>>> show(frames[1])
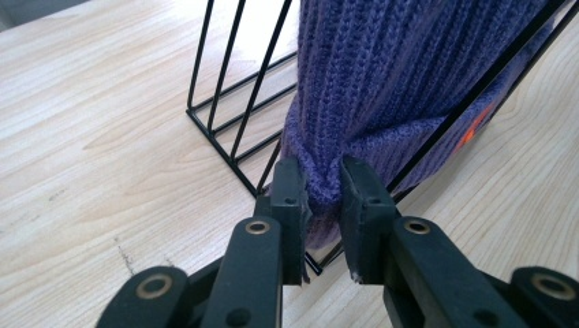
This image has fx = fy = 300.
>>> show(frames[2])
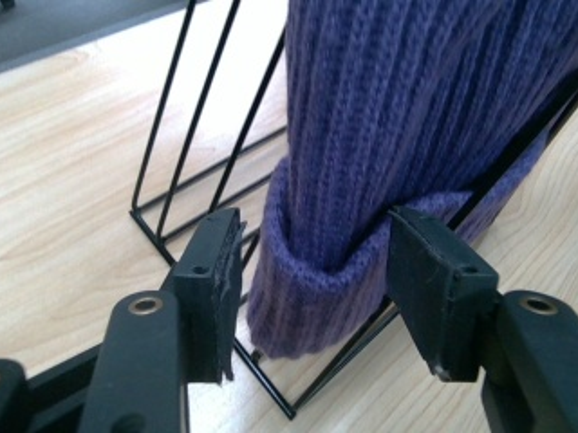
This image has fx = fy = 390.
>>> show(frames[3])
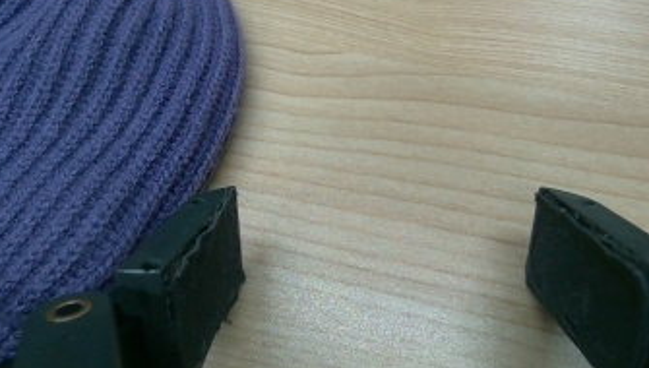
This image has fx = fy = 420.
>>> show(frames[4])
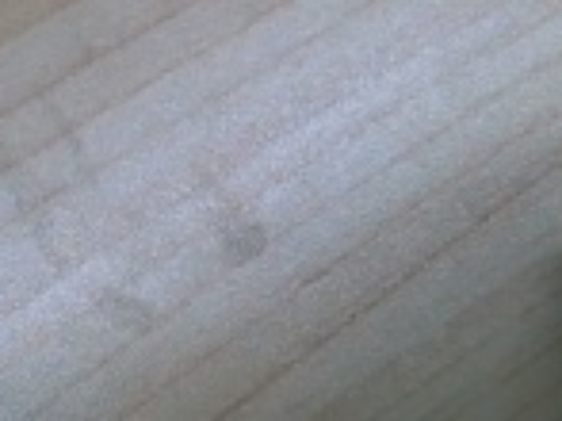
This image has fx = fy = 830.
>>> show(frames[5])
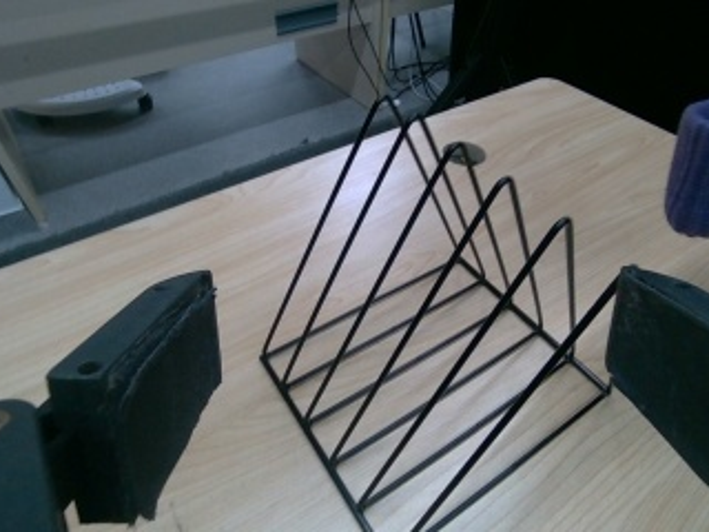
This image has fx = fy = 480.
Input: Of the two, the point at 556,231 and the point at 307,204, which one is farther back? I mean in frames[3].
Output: point at 307,204
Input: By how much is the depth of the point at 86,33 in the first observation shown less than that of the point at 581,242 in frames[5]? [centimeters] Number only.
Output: 15.3
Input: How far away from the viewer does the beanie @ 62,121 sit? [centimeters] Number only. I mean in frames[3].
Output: 10.4
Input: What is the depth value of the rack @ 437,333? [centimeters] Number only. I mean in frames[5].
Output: 36.6
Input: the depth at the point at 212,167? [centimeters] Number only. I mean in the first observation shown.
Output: 21.5
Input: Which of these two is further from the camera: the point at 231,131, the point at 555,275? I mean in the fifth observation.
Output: point at 231,131
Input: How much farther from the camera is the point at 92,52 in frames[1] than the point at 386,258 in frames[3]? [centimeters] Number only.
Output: 16.9
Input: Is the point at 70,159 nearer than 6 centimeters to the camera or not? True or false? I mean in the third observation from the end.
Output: false
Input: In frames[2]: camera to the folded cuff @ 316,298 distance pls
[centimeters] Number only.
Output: 11.9
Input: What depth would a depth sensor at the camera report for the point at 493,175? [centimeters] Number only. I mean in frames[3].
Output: 11.6
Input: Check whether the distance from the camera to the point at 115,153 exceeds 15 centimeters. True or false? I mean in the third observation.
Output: false
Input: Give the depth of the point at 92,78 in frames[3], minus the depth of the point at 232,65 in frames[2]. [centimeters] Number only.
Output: -25.1
